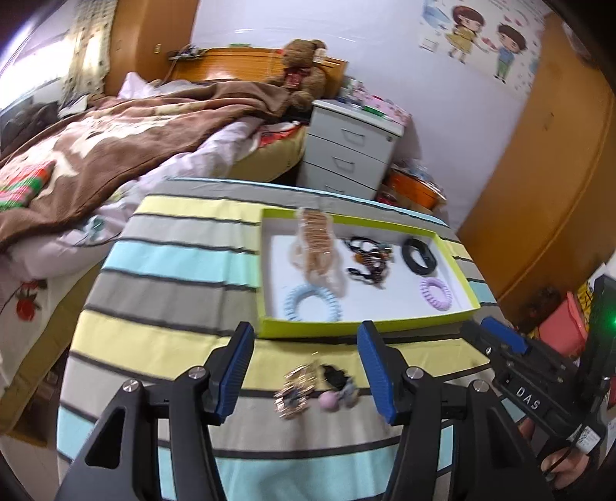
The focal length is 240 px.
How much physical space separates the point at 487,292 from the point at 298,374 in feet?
1.184

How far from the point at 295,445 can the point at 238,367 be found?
0.109 metres

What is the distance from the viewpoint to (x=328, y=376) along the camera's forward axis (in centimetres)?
17.9

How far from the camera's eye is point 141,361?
0.151 metres

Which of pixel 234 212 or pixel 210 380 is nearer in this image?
pixel 210 380

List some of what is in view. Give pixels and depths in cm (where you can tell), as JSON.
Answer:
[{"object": "green-rimmed tray", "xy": [379, 304], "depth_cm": 25.3}, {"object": "bench", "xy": [162, 270], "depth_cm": 21.8}, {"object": "pale blue coil tie", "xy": [310, 305]}, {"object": "lilac coil tie", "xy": [439, 291]}, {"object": "black band", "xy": [420, 256]}]

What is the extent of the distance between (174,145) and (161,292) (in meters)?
0.573

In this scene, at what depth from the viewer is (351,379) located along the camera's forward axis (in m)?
0.177

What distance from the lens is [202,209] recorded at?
296 millimetres

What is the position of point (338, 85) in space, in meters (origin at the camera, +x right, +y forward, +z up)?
(0.188, 1.041, 1.008)

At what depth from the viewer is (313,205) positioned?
361 mm

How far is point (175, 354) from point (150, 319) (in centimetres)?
4.3

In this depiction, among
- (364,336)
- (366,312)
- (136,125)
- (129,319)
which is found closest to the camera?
(364,336)

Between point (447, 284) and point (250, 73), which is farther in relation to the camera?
point (250, 73)

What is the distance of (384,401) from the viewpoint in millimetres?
73

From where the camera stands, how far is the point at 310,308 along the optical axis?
0.229 m

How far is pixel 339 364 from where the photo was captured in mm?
197

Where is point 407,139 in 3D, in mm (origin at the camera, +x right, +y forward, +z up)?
(604, 1152, 733)
